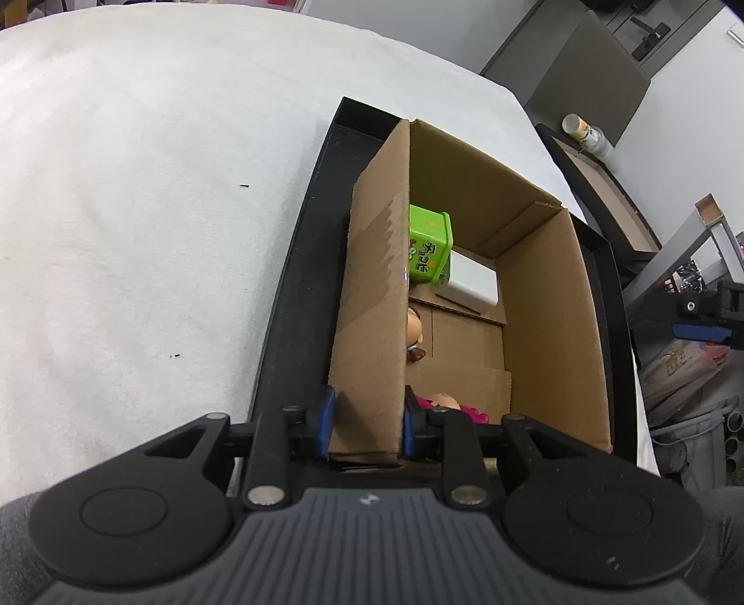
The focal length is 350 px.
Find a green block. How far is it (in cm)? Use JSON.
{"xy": [430, 230], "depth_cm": 21.5}
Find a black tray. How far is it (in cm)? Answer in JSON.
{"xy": [295, 358], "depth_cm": 20.5}
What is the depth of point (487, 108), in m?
0.52
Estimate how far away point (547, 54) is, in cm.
62.8
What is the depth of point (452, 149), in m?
0.21
